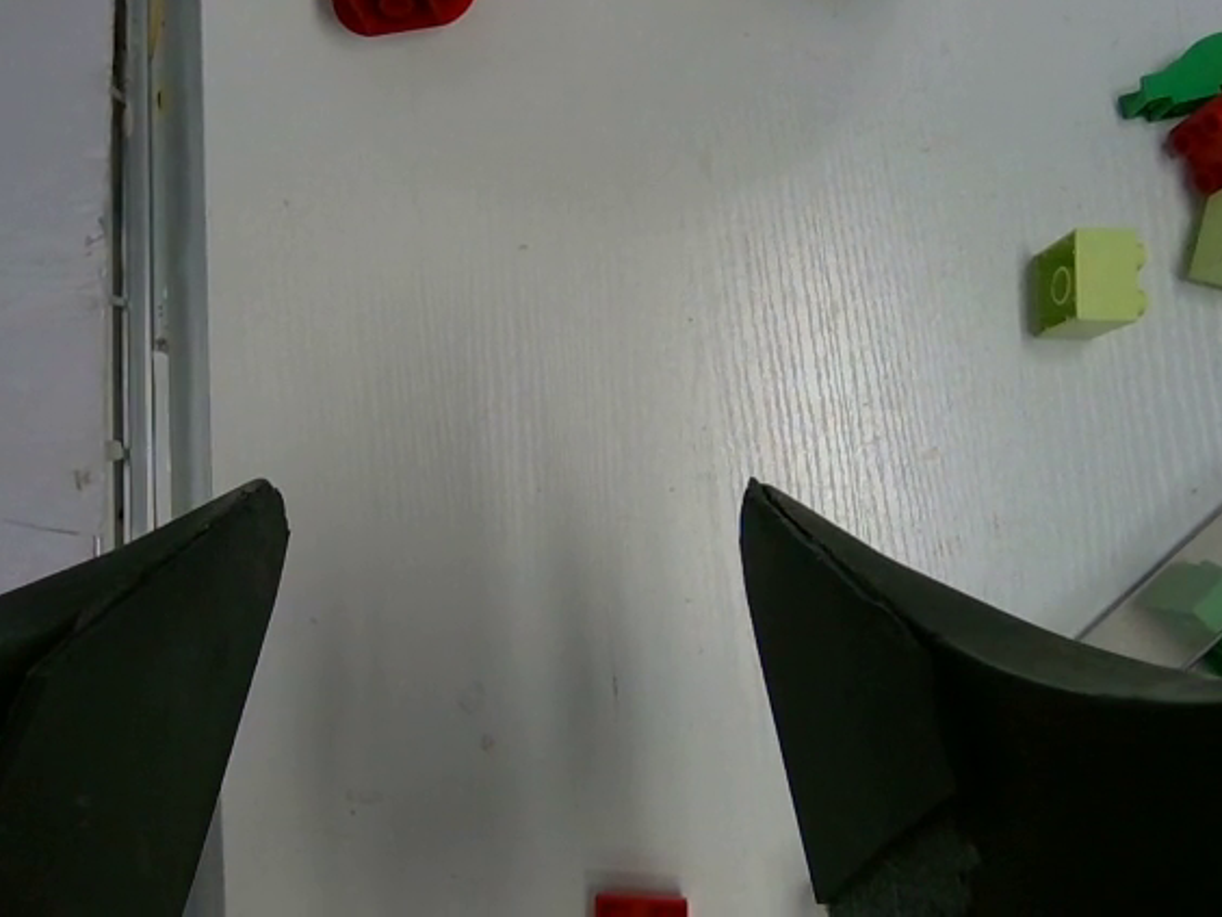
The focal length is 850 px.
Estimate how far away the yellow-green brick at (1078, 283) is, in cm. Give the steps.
Real span ≈ 3.8 cm
Edges: (1028, 283), (1140, 283)
Apparent span = 1140 - 1028 = 112 px
Depth = focal length * real span / apparent span = 850 * 3.8 / 112 = 28.8 cm
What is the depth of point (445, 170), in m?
0.347
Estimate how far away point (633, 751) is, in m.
0.310
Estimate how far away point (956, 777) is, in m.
0.073
